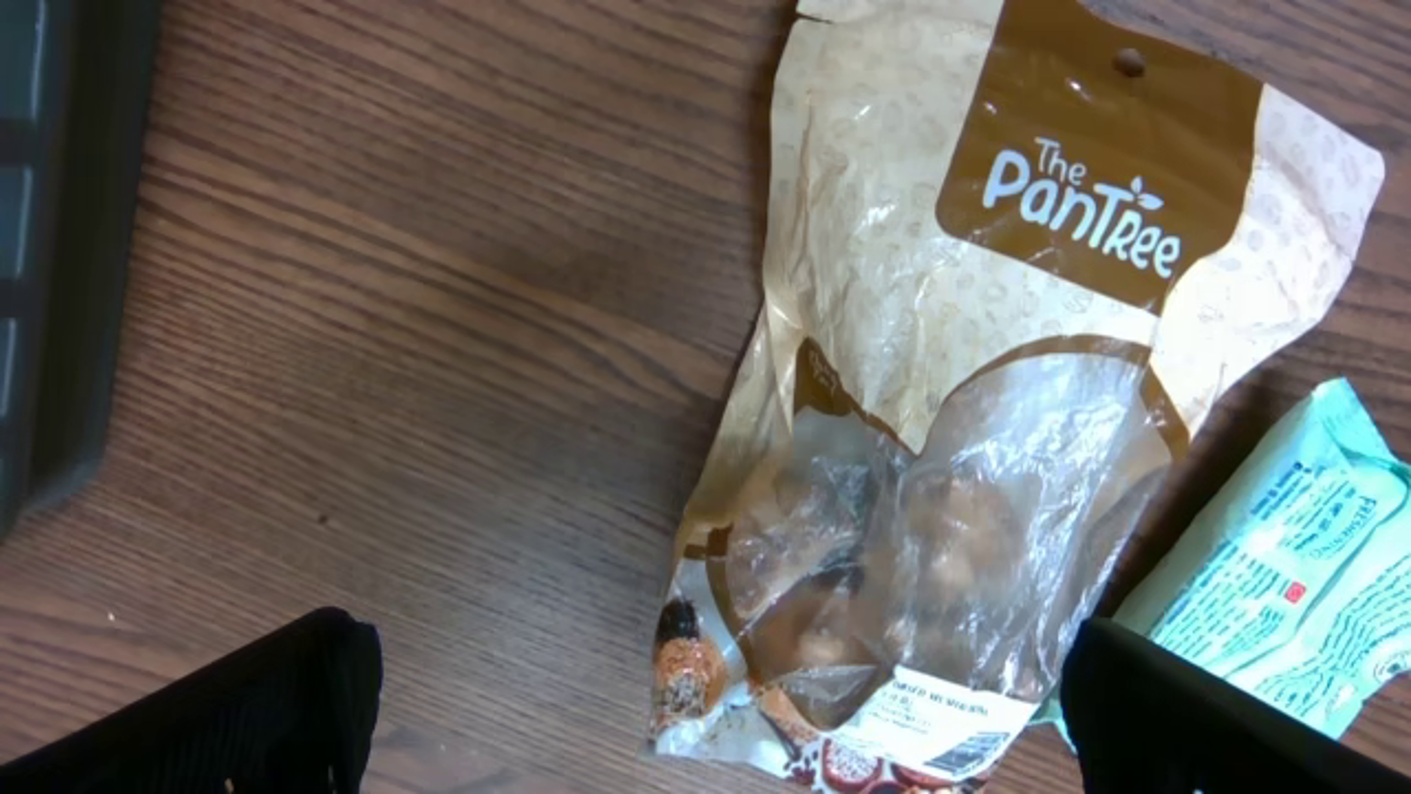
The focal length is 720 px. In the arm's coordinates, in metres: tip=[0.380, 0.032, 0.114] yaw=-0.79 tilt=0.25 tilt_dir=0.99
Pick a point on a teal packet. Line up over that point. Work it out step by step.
Teal packet: pixel (1271, 598)
Spot straight below the gripper: (725, 430)
Gap right in the image ≈ 0.145 m
Gap up in the image ≈ -0.035 m
Image right, in the arm's axes = (cos(yaw), sin(yaw)) = (cos(-0.79), sin(-0.79)) = (0.704, -0.710)
Image up, in the arm's axes = (-sin(yaw), cos(yaw)) = (0.710, 0.704)
Move = gap right × image right + gap up × image up = 0.145 × (0.704, -0.710) + (-0.035) × (0.710, 0.704) = (0.077, -0.128) m
New position = tip + move = (0.380, 0.032) + (0.077, -0.128) = (0.457, -0.096) m
Distance to move = √(0.077² + (-0.128)²) = 0.149 m
Lined up before the move (within 0.02 m)? 0.149 ≥ 0.02, so no
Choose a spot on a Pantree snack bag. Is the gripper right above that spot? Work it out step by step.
Pantree snack bag: pixel (1070, 210)
Spot straight below the gripper: (725, 430)
Gap right in the image ≈ 0.077 m
Gap up in the image ≈ 0.062 m
Image right, in the arm's axes = (cos(yaw), sin(yaw)) = (cos(-0.79), sin(-0.79)) = (0.704, -0.710)
Image up, in the arm's axes = (-sin(yaw), cos(yaw)) = (0.710, 0.704)
Move = gap right × image right + gap up × image up = 0.077 × (0.704, -0.710) + 0.062 × (0.710, 0.704) = (0.098, -0.011) m
New position = tip + move = (0.380, 0.032) + (0.098, -0.011) = (0.478, 0.021) m
Distance to move = √(0.098² + (-0.011)²) = 0.099 m
Lined up (within 0.02 m)? 0.099 ≥ 0.02, so no
